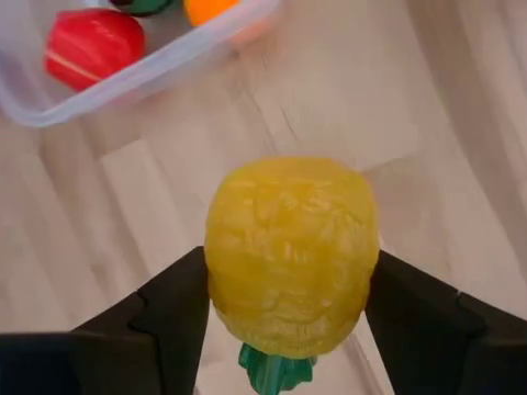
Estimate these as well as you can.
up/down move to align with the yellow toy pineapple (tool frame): 15 millimetres up
